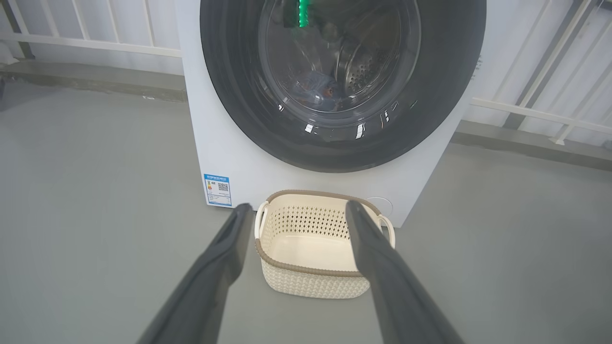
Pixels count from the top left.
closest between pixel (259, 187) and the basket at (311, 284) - The basket at (311, 284).
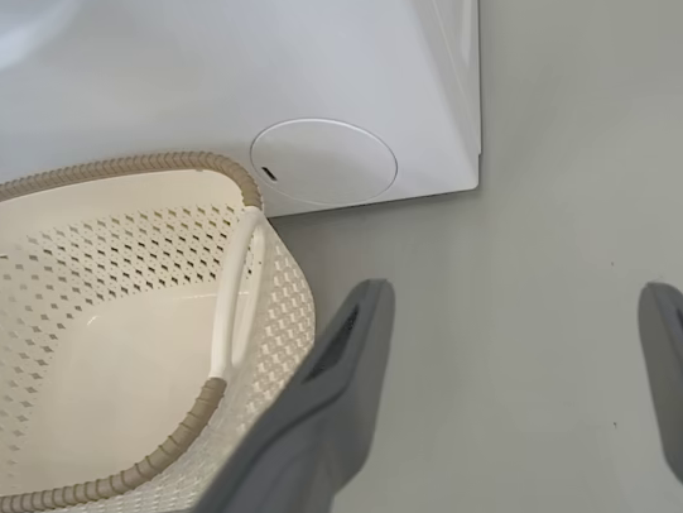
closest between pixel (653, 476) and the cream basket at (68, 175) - Pixel (653, 476).
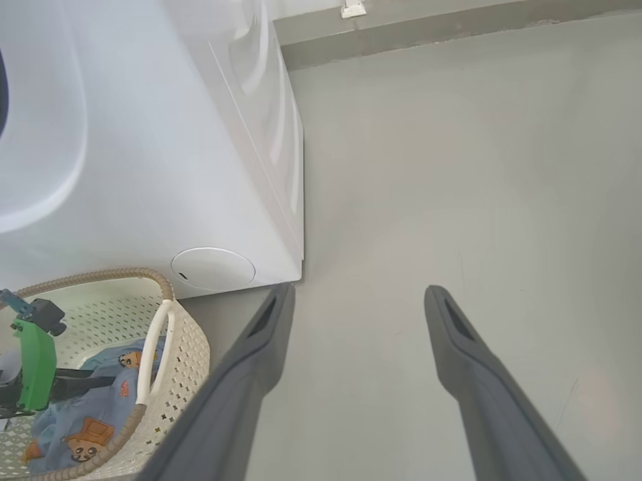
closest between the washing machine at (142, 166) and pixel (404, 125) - The washing machine at (142, 166).
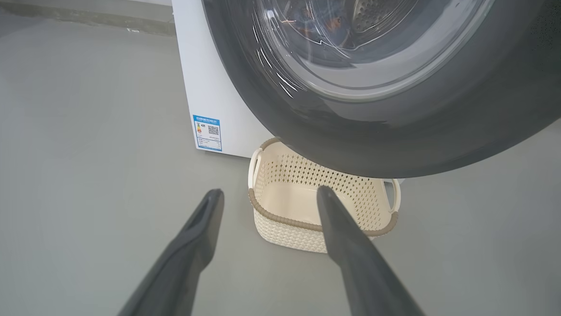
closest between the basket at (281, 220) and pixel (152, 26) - The basket at (281, 220).
